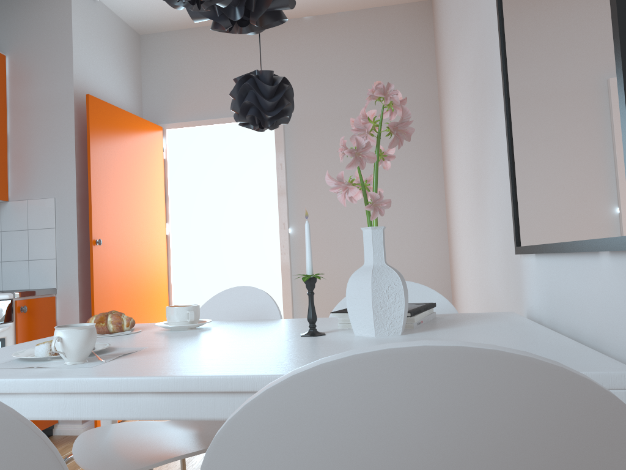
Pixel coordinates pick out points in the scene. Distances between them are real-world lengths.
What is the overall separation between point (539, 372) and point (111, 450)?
4.40ft

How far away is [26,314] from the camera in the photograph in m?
3.00

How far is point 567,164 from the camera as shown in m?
1.03

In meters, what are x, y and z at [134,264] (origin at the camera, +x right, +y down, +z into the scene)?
(-1.09, 0.24, 3.64)

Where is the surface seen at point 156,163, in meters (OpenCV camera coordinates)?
(-1.04, -0.49, 4.01)

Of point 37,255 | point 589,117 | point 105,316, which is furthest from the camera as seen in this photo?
point 37,255

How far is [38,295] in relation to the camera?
3.10m

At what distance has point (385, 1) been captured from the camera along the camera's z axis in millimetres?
3844

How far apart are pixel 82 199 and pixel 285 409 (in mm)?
3182

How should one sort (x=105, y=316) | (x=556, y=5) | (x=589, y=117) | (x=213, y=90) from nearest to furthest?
(x=589, y=117), (x=556, y=5), (x=105, y=316), (x=213, y=90)

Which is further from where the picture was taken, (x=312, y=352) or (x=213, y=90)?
(x=213, y=90)

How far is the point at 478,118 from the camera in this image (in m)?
2.10

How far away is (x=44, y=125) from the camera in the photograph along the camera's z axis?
11.0 ft

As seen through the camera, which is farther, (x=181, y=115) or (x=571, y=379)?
(x=181, y=115)

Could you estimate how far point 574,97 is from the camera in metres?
0.97

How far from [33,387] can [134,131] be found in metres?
3.08

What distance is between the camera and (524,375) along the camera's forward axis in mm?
432

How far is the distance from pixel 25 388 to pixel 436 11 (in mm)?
3415

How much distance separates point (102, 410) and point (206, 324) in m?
0.75

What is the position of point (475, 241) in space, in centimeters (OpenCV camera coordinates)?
(79, 6, 239)

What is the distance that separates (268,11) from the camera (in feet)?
4.29

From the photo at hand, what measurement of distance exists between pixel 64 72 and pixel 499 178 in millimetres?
2742
